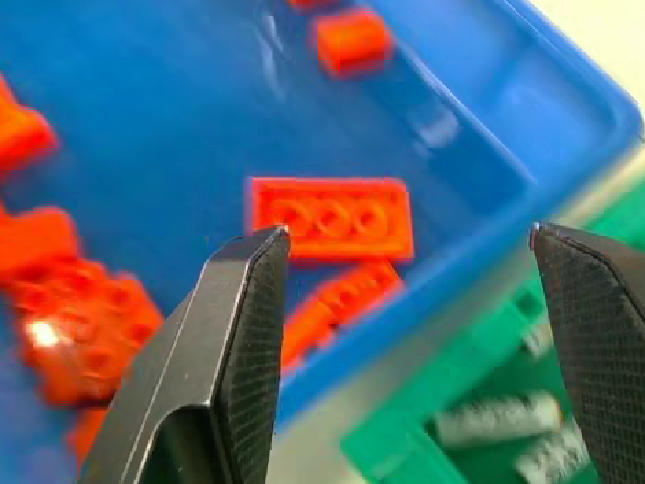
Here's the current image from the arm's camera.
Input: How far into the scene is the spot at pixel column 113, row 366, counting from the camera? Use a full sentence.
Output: The spot at pixel column 113, row 366 sits 6.8 in from the camera.
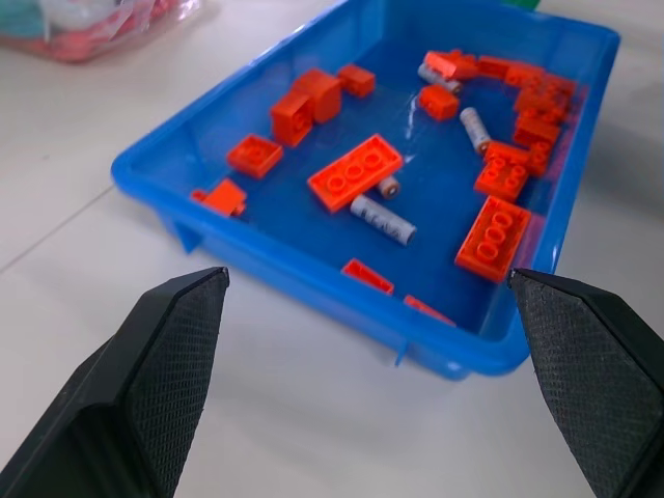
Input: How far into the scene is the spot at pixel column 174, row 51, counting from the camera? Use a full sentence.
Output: The spot at pixel column 174, row 51 sits 16.4 in from the camera.
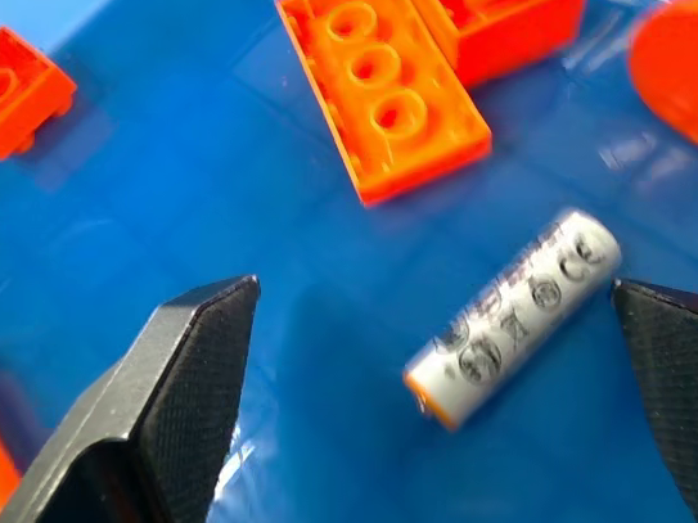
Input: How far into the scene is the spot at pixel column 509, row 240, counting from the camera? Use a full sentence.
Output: The spot at pixel column 509, row 240 sits 4.4 in from the camera.
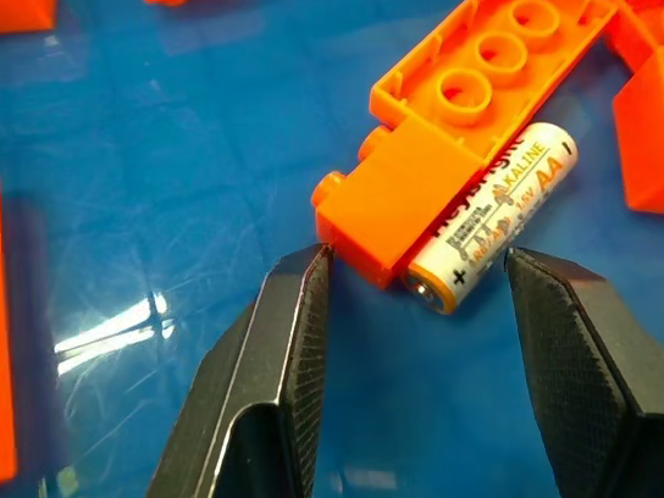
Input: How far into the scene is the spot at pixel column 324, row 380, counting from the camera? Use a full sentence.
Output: The spot at pixel column 324, row 380 sits 3.6 in from the camera.
